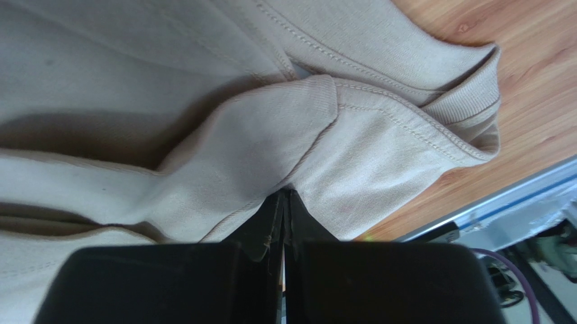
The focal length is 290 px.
[request] which is deeper the spot at (60, 169) or the spot at (420, 227)
Answer in a sentence.
[reply] The spot at (420, 227) is deeper.
[request] I need to know: is the spot at (498, 177) over 40 cm from the camera?
[reply] No
[request] As seen in the photo, which lies farther from the camera: the spot at (63, 69) or the spot at (432, 42)? Tell me briefly.
[reply] Looks like the spot at (432, 42).
[request] how far is it the spot at (432, 42) to the spot at (420, 227)
A rough figure will do. Answer in a sentence.
[reply] My estimate is 26 cm.
[request] The spot at (19, 106) — depth? A rough figure will do. Tell me briefly.
[reply] Looks like 8 cm.
[request] I'm wondering how far the spot at (208, 87) is from the spot at (63, 69). A rough figure will do. Answer in a sentence.
[reply] It comes to 4 cm.
